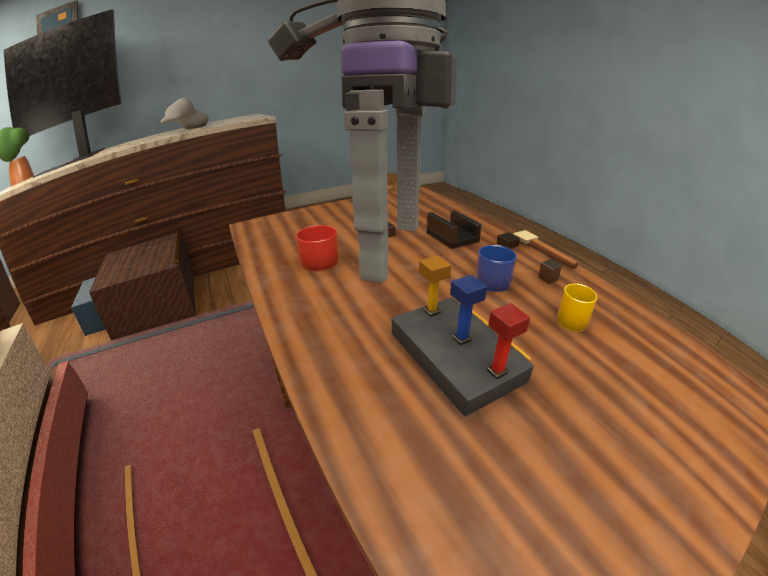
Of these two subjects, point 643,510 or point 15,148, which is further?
point 15,148

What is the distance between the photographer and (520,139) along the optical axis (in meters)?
2.97

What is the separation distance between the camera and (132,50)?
207.8 centimetres

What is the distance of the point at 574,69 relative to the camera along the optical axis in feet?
7.22

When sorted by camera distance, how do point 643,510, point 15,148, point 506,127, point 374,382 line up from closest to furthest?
1. point 643,510
2. point 374,382
3. point 15,148
4. point 506,127

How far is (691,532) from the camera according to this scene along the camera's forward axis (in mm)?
247

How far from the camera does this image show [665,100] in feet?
5.46

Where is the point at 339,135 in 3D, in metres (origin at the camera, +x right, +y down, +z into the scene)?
(-0.438, -1.502, 3.375)

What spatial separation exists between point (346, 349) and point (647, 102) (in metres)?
2.58

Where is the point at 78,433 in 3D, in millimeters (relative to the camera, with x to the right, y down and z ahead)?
(-1279, 609, 1069)

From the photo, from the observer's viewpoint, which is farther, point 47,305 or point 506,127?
point 506,127

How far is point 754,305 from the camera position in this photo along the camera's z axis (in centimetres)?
144.5

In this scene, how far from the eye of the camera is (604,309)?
2.075 feet

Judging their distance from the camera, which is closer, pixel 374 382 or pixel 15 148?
pixel 374 382

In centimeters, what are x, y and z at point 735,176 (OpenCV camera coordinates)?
(211.0, -66.9, 139.8)

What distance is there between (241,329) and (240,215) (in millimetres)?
902

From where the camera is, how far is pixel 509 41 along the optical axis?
103.67 inches

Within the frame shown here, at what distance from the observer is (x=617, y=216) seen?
2.32m

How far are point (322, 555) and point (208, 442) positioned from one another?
25.00 inches

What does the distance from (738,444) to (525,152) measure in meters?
3.10

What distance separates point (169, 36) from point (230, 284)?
2.23 meters

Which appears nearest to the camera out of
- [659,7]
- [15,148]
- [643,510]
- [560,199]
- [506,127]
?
[643,510]

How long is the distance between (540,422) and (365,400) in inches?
9.27
